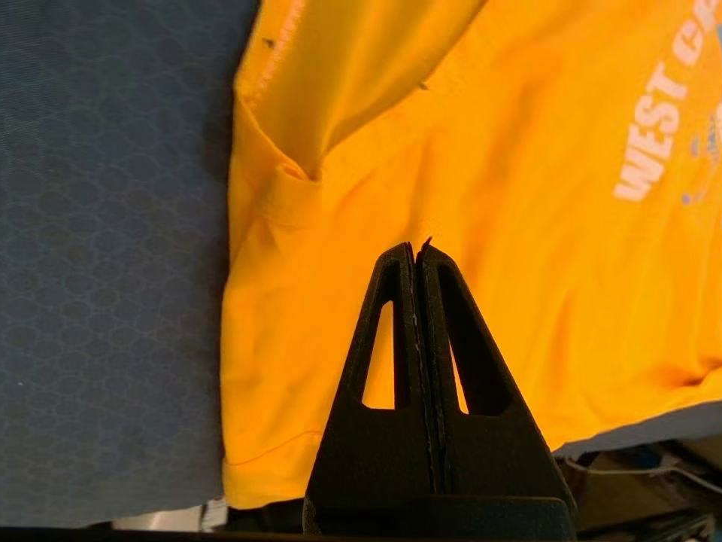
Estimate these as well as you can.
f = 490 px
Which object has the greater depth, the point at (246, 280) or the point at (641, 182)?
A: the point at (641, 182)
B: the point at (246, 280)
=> A
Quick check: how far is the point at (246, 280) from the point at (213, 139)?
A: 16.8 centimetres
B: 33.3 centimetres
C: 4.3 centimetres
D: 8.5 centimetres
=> C
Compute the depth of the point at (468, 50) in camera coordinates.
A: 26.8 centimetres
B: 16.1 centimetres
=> B
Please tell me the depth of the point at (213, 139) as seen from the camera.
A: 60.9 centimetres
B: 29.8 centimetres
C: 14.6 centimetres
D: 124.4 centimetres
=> C
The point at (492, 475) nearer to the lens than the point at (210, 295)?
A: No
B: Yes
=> B
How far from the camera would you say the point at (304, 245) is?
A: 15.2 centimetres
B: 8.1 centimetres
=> A
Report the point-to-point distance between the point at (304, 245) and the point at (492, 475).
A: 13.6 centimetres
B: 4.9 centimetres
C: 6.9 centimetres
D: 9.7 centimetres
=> D
